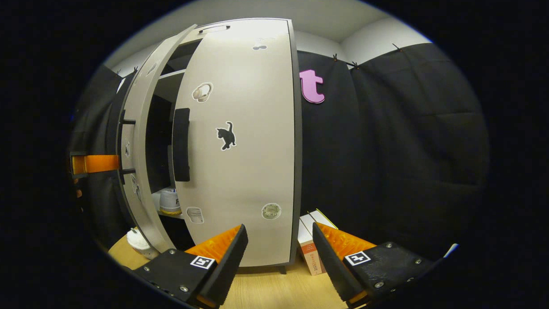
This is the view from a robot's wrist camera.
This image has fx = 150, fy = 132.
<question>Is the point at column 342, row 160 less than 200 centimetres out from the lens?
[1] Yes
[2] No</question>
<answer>[1]</answer>
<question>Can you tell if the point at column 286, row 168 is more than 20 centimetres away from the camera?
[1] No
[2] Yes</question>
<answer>[2]</answer>
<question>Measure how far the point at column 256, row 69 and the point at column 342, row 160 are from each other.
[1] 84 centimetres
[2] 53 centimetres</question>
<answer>[1]</answer>
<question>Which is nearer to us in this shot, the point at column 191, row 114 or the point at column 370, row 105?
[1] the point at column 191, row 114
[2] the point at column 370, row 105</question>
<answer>[1]</answer>
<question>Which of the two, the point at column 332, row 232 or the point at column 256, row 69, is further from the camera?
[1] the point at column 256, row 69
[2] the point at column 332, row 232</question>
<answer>[1]</answer>
